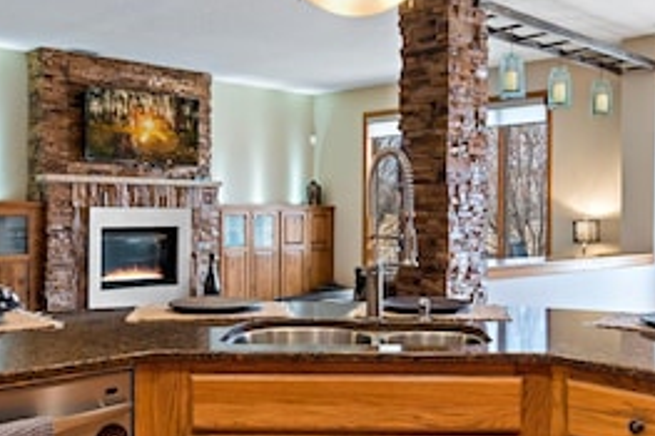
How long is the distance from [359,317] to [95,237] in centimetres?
516

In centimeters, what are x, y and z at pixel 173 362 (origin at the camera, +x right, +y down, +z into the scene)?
(-39, 37, 205)

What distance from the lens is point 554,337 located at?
220 centimetres

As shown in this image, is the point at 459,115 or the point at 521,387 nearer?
the point at 521,387

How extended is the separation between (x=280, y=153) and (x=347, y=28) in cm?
334

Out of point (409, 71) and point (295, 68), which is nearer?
point (409, 71)

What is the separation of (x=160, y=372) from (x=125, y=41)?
514 centimetres

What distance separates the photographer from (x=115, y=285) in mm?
7508

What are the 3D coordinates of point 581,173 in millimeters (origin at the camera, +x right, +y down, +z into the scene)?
(2199, -385, 6831)

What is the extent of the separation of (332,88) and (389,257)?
185 inches

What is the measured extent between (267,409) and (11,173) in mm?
5869

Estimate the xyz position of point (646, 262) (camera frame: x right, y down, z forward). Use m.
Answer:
(2.46, 0.35, 6.08)

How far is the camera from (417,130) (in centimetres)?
413

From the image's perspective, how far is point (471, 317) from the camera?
2592mm

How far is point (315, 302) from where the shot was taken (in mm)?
3028

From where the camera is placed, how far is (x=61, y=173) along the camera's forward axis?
7118 millimetres

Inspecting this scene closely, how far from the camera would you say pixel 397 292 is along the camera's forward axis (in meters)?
4.25

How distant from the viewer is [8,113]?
7.14 meters

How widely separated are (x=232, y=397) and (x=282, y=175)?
7.31 metres

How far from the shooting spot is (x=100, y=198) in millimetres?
7341

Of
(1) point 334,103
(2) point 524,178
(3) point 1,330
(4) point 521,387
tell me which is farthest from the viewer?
(1) point 334,103

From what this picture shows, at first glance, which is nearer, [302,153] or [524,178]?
[524,178]

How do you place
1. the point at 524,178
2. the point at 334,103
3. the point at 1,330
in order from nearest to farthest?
1. the point at 1,330
2. the point at 524,178
3. the point at 334,103
